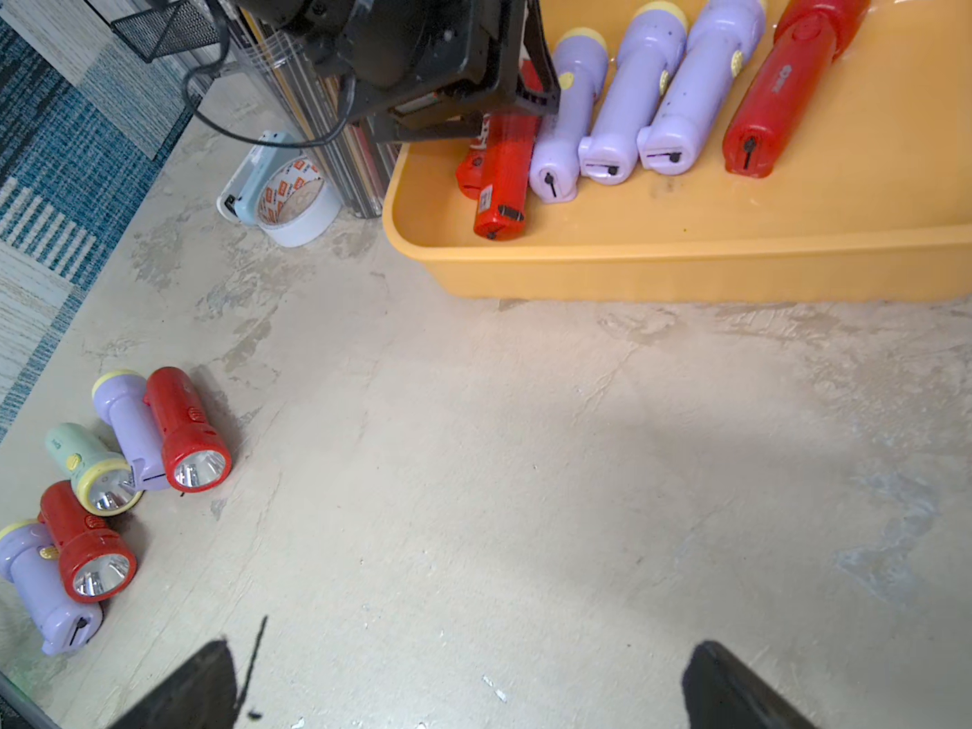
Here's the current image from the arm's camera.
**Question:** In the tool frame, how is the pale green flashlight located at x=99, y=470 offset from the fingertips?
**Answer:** In the gripper's frame, the offset from the fingertips to the pale green flashlight located at x=99, y=470 is 31 centimeters to the left, 13 centimeters down and 26 centimeters forward.

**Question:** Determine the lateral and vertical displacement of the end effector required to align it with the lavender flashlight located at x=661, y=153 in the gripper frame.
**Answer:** Before approaching the lavender flashlight located at x=661, y=153, the arm must first move 13 centimeters to the right and 9 centimeters up.

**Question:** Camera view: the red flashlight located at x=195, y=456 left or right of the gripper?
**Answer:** Relative to the end effector, the red flashlight located at x=195, y=456 falls on the left.

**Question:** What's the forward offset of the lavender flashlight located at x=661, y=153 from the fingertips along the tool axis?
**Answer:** Moving straight along its axis, the tool tip reaches the level of the lavender flashlight located at x=661, y=153 after 30 centimeters.

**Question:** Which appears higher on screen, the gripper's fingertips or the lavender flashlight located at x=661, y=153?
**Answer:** In the camera image, the lavender flashlight located at x=661, y=153 appears higher than the gripper's fingertips.

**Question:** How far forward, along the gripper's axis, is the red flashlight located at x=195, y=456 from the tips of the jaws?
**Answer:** The approach-axis offset between the TCP and the red flashlight located at x=195, y=456 is 25 centimeters.

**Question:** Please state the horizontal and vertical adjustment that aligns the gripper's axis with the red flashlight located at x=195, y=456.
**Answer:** Aligning the claw with the red flashlight located at x=195, y=456 in the tool frame takes 21 centimeters to the left and 11 centimeters down.

